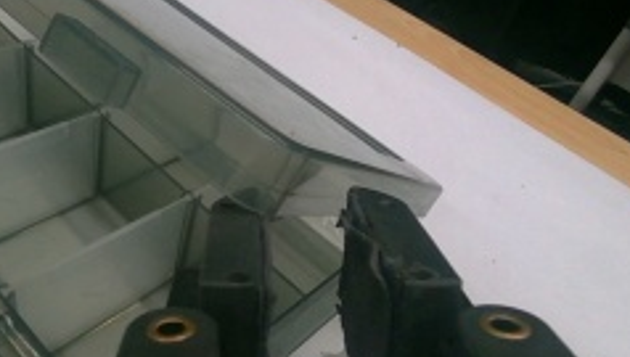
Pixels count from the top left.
If I'm looking through this camera, how far away is the point at (467, 11)? A rough figure will do.
181 cm

is the point at (451, 83) nearer to camera compared to the point at (62, 104)
Reply YES or NO.
NO

Now find how far the point at (533, 64) is from the point at (297, 321). A rough figure will do.
195 cm

Say the depth of the point at (472, 210). A rough figure will do.
28 cm

The point at (297, 321) — depth? A rough figure will do.
16 cm

Find the depth of the point at (533, 64). A rough figure will do.
193 cm

Looking at this photo, what's the depth of the point at (173, 263)? A rough figure will do.
19 cm

